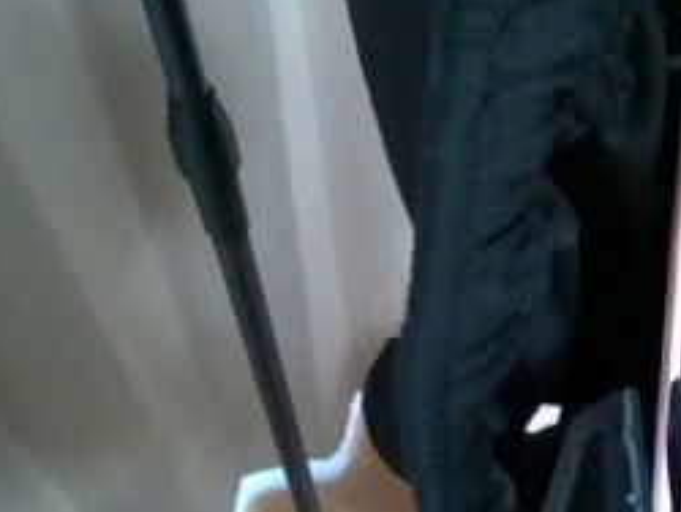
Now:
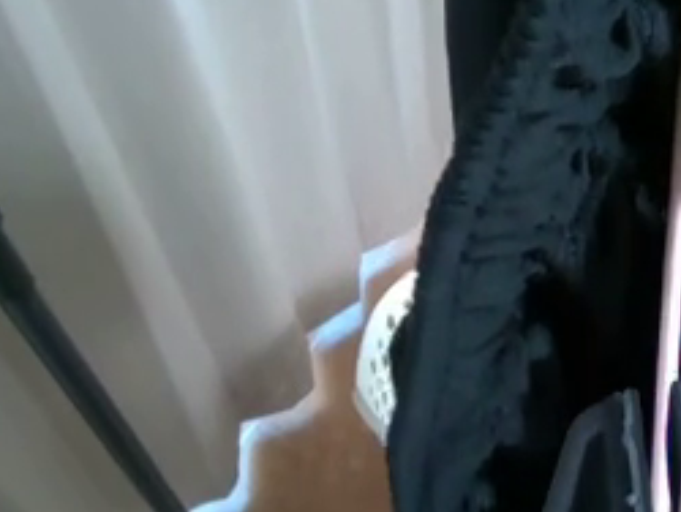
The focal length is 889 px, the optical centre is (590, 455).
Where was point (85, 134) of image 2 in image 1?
[299, 96]
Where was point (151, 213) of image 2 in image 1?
[335, 180]
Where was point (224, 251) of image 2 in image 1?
[388, 228]
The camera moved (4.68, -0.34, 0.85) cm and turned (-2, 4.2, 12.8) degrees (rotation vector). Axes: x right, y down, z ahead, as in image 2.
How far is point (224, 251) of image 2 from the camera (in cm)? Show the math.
In image 1: (388, 228)
Lens distortion: small
Without the rotation = (388, 228) rotated by (2, -4.2, -12.8) degrees = (266, 249)
Parallax in x = 266 - 224 = 42 px
Pixels from centre = 266 - 590 = -324 px
Depth = (focal length * move right - pixels from centre * move ahead) / parallax = (889 * 4.68 - (-324) * 0.85) / 42 = (4160.52 - (-275.4)) / 42 = 4435.92 / 42 = 105.6 cm
